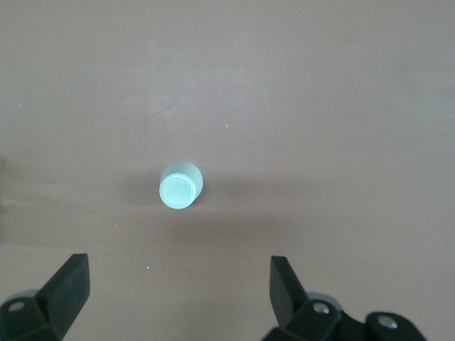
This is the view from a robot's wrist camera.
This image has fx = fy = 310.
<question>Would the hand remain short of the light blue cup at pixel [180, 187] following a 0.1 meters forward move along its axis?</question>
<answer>yes</answer>
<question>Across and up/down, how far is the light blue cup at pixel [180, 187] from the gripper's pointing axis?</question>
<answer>left 0.020 meters and down 0.031 meters</answer>
